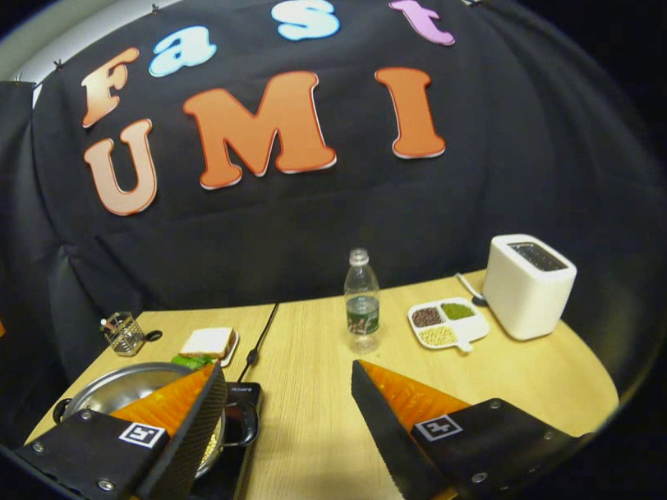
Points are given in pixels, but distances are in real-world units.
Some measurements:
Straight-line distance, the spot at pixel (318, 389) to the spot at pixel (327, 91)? 28.0 in.
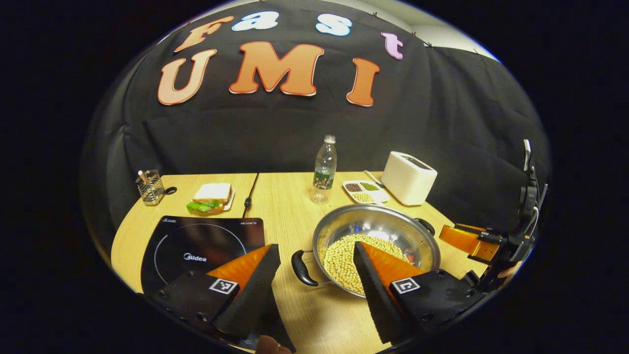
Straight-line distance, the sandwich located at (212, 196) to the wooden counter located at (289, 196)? 9.7 in.
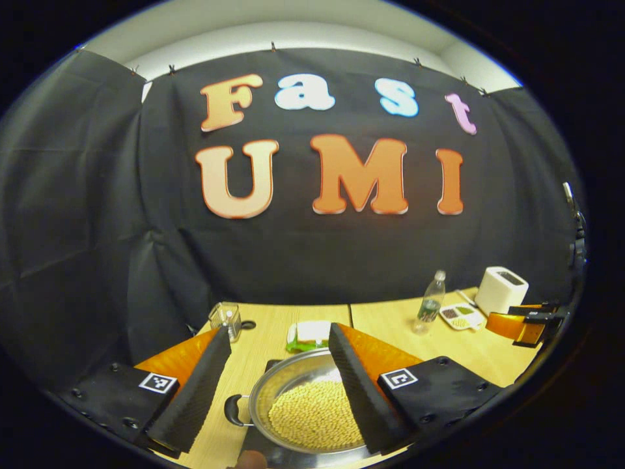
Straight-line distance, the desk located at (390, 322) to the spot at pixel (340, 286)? 9.7 in.
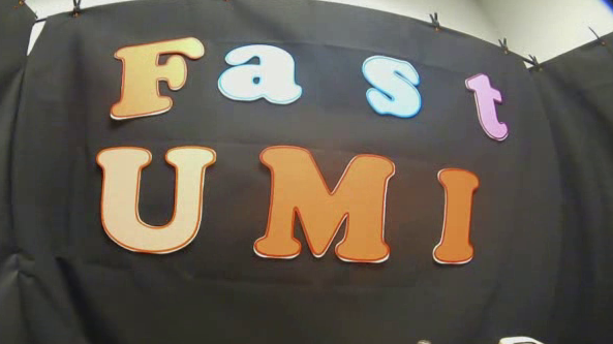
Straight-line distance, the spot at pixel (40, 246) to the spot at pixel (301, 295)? 26.0 in.
